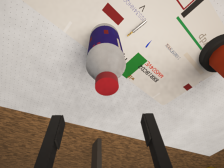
The camera's distance to the surface at (x=26, y=83) comes out to 14 inches.
The camera's distance to the surface at (x=49, y=53) comes out to 13 inches.
From the camera's viewpoint, the farther of the plug @ (x=137, y=27) and the bottle @ (x=105, y=59) is the plug.
The surface at (x=54, y=166) has a depth from the camera of 86 inches.
From the camera's viewpoint, the farther of the surface at (x=114, y=161) and the surface at (x=193, y=41) is the surface at (x=114, y=161).
In this photo, of the surface at (x=135, y=24) and the surface at (x=169, y=129), the more distant one is the surface at (x=169, y=129).
The plug @ (x=137, y=27) and the bottle @ (x=105, y=59) sit about 5 inches from each other.
